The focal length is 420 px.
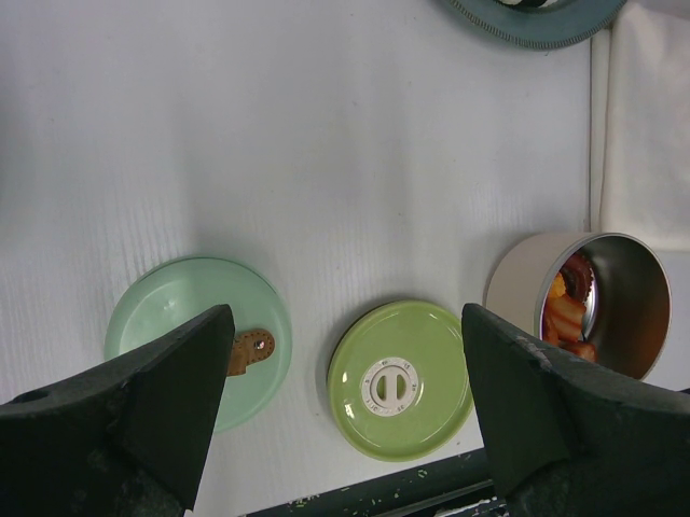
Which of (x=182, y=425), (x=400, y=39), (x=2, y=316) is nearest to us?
(x=182, y=425)

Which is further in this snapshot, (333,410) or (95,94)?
(333,410)

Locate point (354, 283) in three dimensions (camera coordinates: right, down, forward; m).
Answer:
(0.002, 0.018, 0.290)

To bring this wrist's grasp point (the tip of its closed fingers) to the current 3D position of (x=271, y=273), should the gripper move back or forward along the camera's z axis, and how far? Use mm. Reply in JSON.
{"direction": "forward", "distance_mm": 123}

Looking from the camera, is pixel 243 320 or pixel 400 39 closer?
pixel 243 320

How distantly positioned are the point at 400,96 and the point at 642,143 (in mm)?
210

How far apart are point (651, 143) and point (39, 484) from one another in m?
0.427

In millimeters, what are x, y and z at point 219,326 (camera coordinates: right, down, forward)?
(-42, 22, 134)

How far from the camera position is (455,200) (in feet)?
1.015

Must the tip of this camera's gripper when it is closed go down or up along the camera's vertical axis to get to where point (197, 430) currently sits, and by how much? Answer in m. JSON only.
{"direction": "down", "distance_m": 0.028}

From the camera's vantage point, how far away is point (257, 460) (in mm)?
279

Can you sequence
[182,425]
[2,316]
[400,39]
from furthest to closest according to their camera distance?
[400,39], [2,316], [182,425]

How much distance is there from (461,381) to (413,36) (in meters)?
0.250

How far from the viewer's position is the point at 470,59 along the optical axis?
0.304 meters

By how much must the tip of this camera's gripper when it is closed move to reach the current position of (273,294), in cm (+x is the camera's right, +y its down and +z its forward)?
(-4.7, 0.4, 11.6)

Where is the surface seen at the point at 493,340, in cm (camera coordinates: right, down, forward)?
(3.9, 2.3, 11.5)

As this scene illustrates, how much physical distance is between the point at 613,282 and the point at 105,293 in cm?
35.9

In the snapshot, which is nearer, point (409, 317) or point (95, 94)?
point (95, 94)

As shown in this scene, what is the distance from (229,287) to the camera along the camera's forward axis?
0.812ft

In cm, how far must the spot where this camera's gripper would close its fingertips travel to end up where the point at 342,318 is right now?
14.2

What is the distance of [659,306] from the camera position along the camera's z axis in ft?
0.975

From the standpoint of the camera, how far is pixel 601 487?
6.7 centimetres

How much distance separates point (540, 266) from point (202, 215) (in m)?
0.220

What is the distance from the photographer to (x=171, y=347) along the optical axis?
0.102 metres

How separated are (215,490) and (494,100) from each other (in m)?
0.336

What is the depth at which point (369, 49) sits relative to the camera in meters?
0.281

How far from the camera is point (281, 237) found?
0.273 m
